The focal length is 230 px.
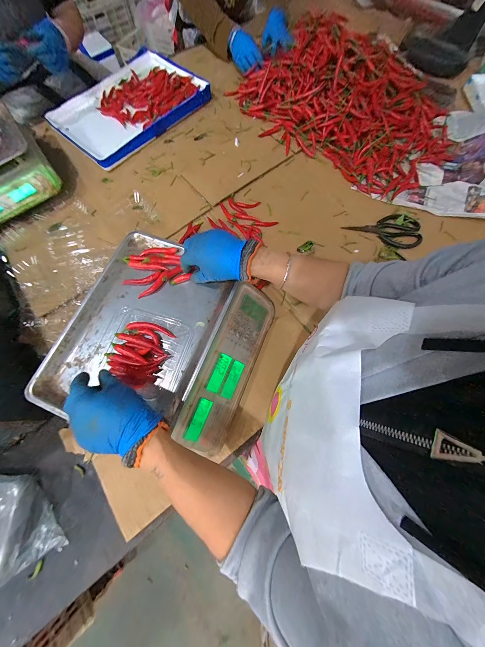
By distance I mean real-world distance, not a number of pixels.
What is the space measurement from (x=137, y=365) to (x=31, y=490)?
0.31 m

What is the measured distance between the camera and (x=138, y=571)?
107.6 centimetres

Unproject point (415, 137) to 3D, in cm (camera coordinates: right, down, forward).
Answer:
(47.2, -50.6, 64.0)

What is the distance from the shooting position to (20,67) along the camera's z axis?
1.997ft

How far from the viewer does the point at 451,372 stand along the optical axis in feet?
0.54

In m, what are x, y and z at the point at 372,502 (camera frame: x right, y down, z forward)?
(0.084, 0.115, 0.151)

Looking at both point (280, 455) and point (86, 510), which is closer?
point (280, 455)

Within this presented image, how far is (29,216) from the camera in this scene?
2.017 feet

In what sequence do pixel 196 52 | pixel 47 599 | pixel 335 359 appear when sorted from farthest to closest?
1. pixel 196 52
2. pixel 47 599
3. pixel 335 359

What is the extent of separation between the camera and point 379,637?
13.2cm

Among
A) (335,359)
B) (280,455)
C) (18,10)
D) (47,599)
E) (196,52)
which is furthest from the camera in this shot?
(196,52)

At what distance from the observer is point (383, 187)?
608 millimetres

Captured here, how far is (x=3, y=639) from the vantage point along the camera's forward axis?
0.36m

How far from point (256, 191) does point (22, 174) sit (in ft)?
1.90

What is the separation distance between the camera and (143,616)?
1.04 metres

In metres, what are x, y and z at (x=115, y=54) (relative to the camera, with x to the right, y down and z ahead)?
(-0.965, -2.048, 1.787)

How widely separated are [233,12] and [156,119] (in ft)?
1.75

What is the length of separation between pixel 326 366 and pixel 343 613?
6.38 inches

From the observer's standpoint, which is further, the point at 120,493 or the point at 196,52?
the point at 196,52

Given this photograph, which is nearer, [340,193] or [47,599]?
[47,599]

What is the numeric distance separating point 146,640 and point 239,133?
78.44 inches

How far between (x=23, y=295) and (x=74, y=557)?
1.696ft

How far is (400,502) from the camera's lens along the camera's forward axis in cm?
14.6
